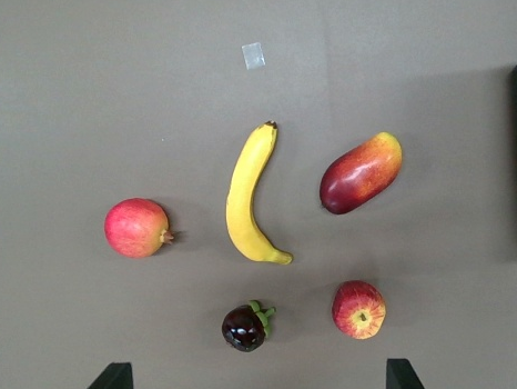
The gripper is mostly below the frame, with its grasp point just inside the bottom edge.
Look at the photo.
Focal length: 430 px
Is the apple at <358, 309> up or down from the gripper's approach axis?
down
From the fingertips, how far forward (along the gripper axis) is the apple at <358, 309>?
37.0 cm
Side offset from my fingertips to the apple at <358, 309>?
9.7 cm to the right
